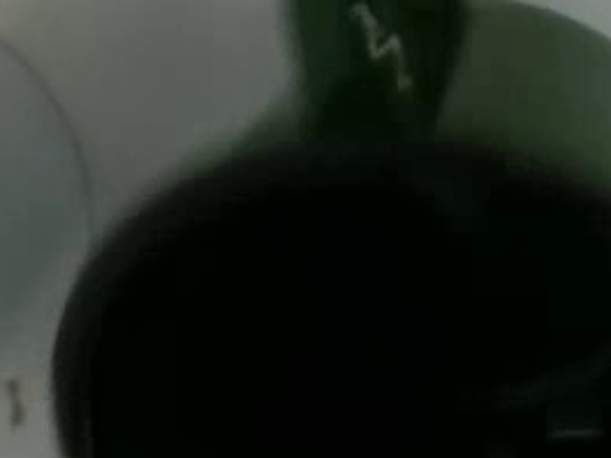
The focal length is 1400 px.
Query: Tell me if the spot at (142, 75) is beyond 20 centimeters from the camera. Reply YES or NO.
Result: YES
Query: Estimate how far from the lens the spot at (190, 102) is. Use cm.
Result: 24.7 centimeters
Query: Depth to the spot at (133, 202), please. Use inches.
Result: 10.0 inches
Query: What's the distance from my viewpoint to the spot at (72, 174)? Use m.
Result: 0.250 meters
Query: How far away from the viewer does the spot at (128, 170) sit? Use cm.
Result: 25.2 centimeters
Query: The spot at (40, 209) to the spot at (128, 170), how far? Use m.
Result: 0.021 meters
